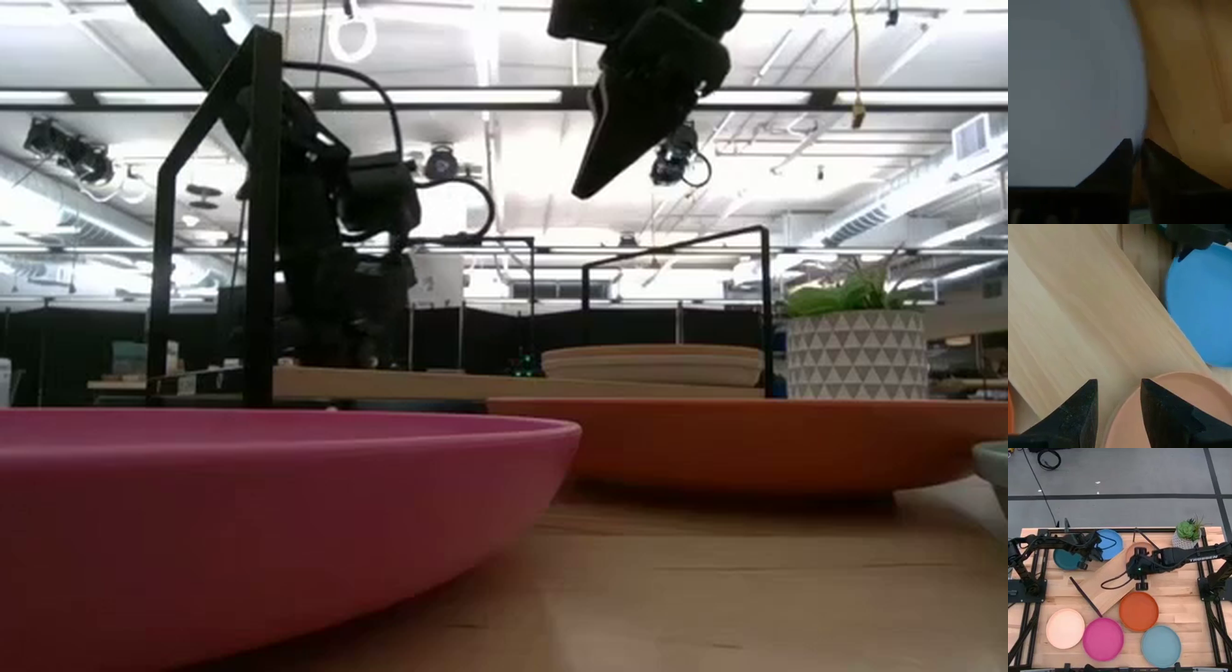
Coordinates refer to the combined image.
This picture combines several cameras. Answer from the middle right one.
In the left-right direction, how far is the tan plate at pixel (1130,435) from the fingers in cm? 2.1 cm to the right.
